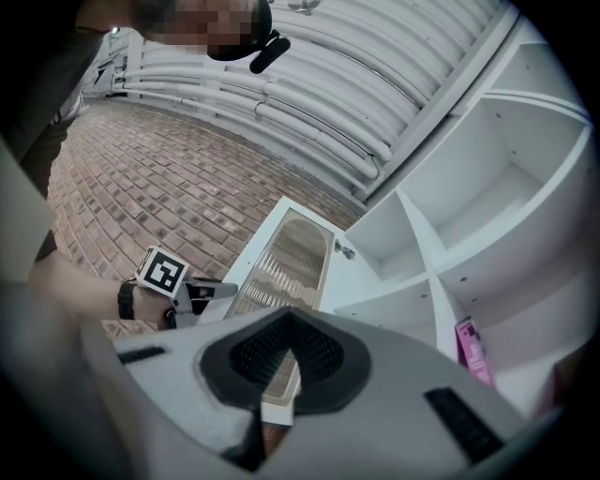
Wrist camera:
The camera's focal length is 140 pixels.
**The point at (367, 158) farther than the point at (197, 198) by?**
53.4 cm.

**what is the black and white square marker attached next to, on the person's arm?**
a black wrist strap

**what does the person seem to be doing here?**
they seem to be opening or closing a cabinet door with a hand-held gripper.

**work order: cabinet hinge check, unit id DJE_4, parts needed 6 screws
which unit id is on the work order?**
DJE_4

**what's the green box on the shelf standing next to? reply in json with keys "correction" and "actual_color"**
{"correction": "the box on the shelf isn't green", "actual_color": "pink"}

